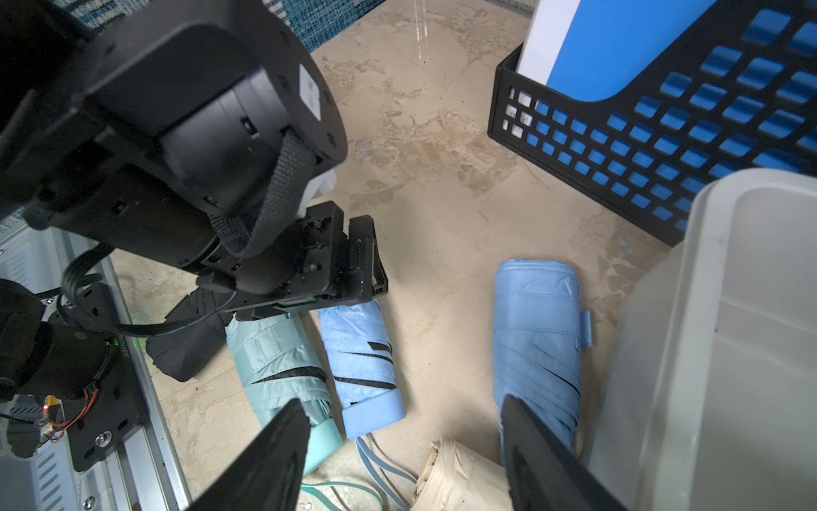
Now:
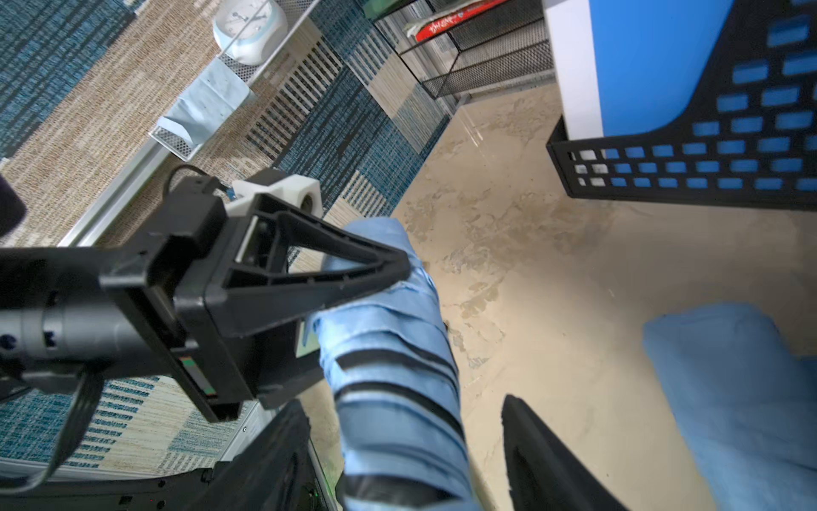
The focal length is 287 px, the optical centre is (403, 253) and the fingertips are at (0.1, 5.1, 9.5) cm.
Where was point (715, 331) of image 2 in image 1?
[546, 280]
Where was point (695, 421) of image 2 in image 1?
[506, 336]
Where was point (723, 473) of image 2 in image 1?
[508, 372]
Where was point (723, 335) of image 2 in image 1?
[550, 284]
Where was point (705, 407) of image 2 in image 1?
[517, 328]
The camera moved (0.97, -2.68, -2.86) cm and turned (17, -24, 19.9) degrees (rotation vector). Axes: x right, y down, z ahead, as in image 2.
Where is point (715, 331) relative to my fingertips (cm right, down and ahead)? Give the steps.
In image 1: (546, 280)
Lens distortion: small
Corrected for the turn = (546, 280) rotated by (-17, 24, -19.9) degrees = (787, 296)
Disparity in x = 787 − 715 = 72 px
Pixels from centre = 787 − 403 = 384 px
Depth = (focal length × move right − pixels from centre × move ahead) / disparity = (287 × 0.97 − 384 × (-2.86)) / 72 = (278.39 − (-1098.24)) / 72 = 1376.63 / 72 = 19.1 cm
Right of the camera ≈ 20.8 cm
Down from the camera ≈ 4.9 cm
Offset = (right, down, depth) − fingertips = (20.8, 4.9, 19.1) − (0.1, 5.1, 9.5) = (20.7, -0.2, 9.6) cm
If I closed now, would that point be between the fingertips? no
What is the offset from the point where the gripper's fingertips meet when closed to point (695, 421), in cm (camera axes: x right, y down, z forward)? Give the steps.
In image 1: (506, 336)
Lens distortion: small, but non-square pixels can throw off triangulation
Estimated depth ≈ 19.4 cm
Right of the camera ≈ 19.8 cm
Down from the camera ≈ 10.6 cm
Offset = (right, down, depth) − fingertips = (19.8, 10.6, 19.4) − (0.1, 5.1, 9.5) = (19.7, 5.5, 9.9) cm
If I closed now, would that point be between the fingertips? no
